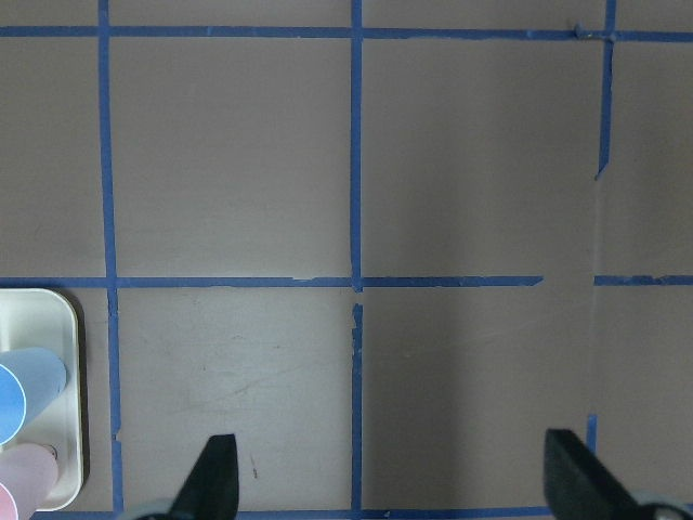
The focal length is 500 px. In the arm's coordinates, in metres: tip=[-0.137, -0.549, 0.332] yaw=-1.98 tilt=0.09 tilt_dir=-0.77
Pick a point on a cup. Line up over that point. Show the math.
Cup: pixel (33, 373)
Spot straight below the gripper: (354, 310)
Offset right in the image ≈ -0.284 m
Offset up in the image ≈ -0.043 m
Image right, in the arm's axes = (cos(yaw), sin(yaw)) = (cos(-1.98), sin(-1.98)) = (-0.398, -0.917)
Image up, in the arm's axes = (-sin(yaw), cos(yaw)) = (0.917, -0.398)
Move = offset right × image right + offset up × image up = -0.284 × (-0.398, -0.917) + (-0.043) × (0.917, -0.398) = (0.074, 0.278) m
Goal = tip + move = (-0.137, -0.549) + (0.074, 0.278) = (-0.063, -0.271) m
Distance to move = √(0.074² + 0.278²) = 0.288 m
Lined up before moving (within 0.02 m)? 0.288 ≥ 0.02, so no
